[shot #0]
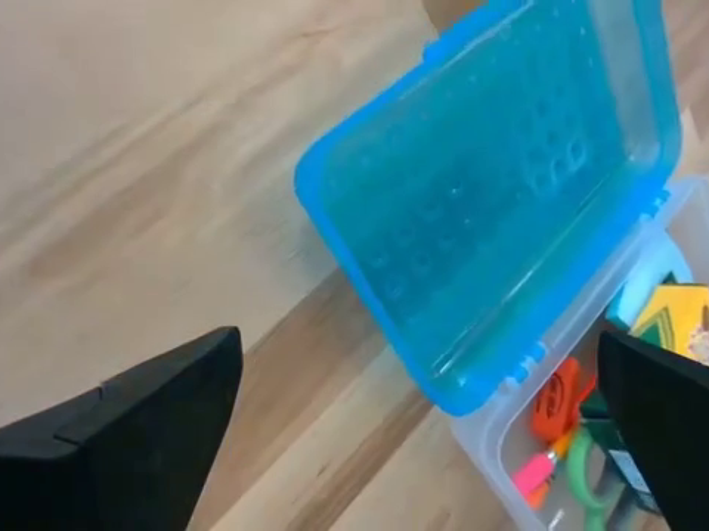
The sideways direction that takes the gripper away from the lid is left.
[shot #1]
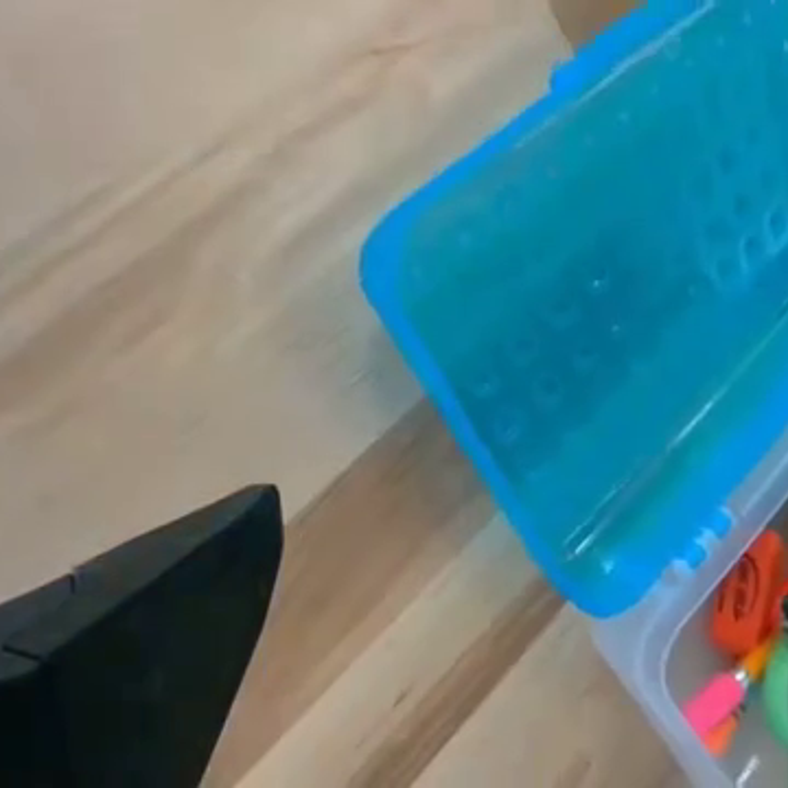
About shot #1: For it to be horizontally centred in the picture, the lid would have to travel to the left.
